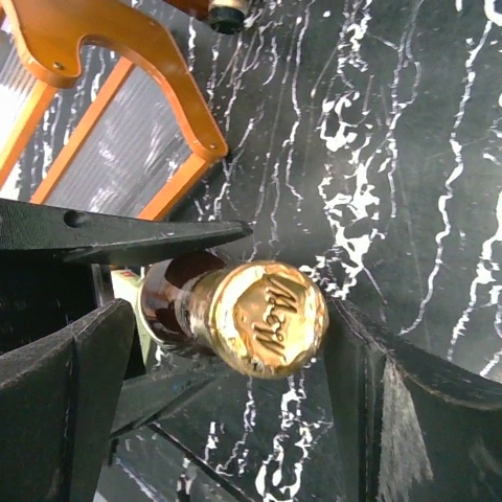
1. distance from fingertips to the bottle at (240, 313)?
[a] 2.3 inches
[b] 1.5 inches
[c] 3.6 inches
b
